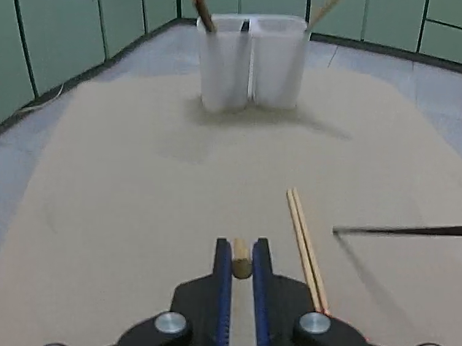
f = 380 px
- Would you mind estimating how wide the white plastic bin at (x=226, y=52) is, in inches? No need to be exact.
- ~3 in
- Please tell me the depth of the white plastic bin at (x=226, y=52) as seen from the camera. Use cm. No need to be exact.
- ~47 cm
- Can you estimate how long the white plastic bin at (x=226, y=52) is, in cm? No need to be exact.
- ~14 cm
